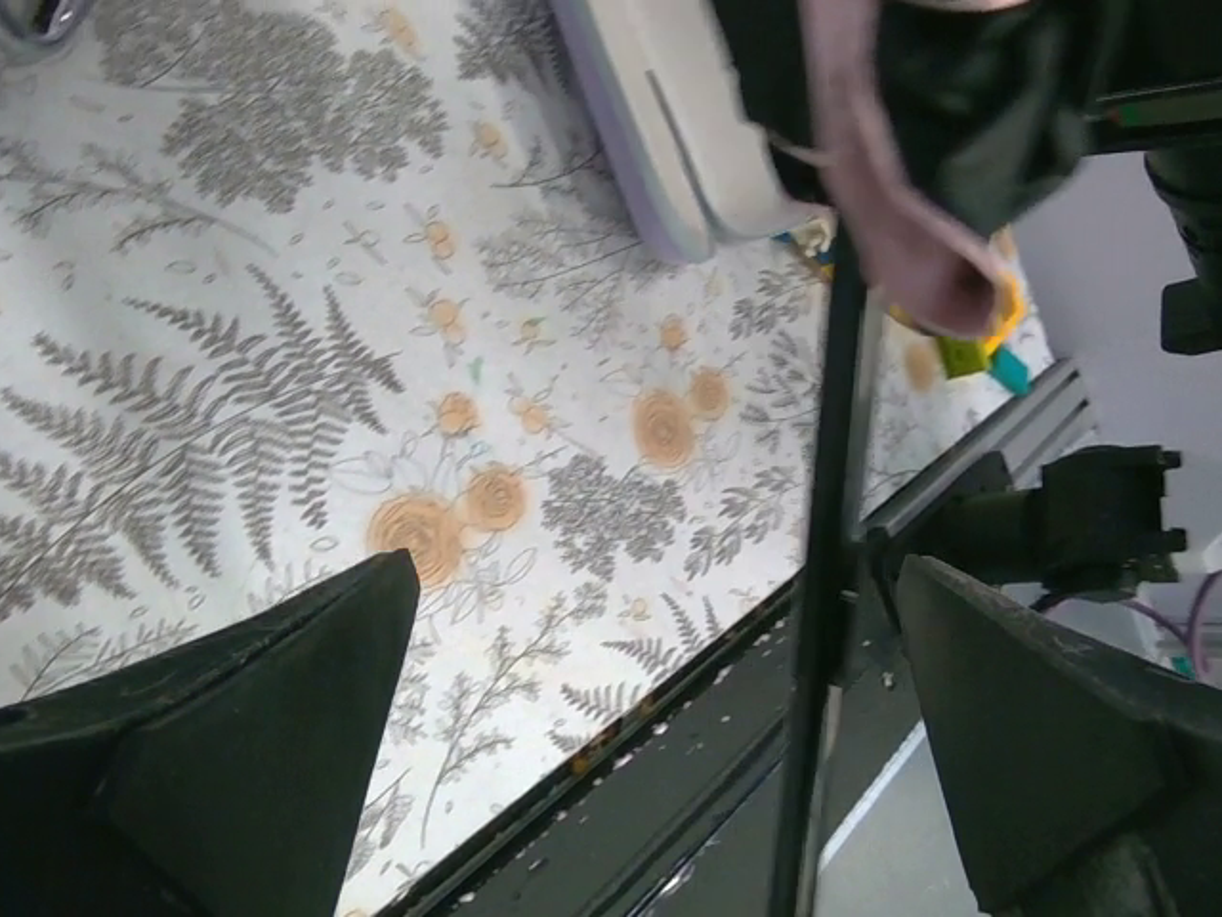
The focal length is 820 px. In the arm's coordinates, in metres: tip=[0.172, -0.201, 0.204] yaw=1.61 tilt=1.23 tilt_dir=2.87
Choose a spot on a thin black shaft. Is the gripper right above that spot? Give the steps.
Thin black shaft: at (825, 597)
Going straight down, the gripper lands at: (298, 618)
Error right in the picture ~ 0.017 m
Error up in the picture ~ -0.006 m, after correcting for the viewing angle (in raw pixels, the point is above the landing spot)
Picture right, in the arm's axes = (cos(yaw), sin(yaw)) = (cos(1.61), sin(1.61)) = (-0.039, 0.999)
Picture up, in the arm's axes = (-sin(yaw), cos(yaw)) = (-0.999, -0.039)
Move = error right * picture right + error up * picture up = 0.017 * (-0.039, 0.999) + (-0.006) * (-0.999, -0.039) = (0.005, 0.017) m
Target = tip + move = (0.172, -0.201) + (0.005, 0.017) = (0.177, -0.184) m
Distance to move = sqrt(0.005**2 + 0.017**2) = 0.018 m
Lined up (within 0.02 m)? 0.018 < 0.02, so yes
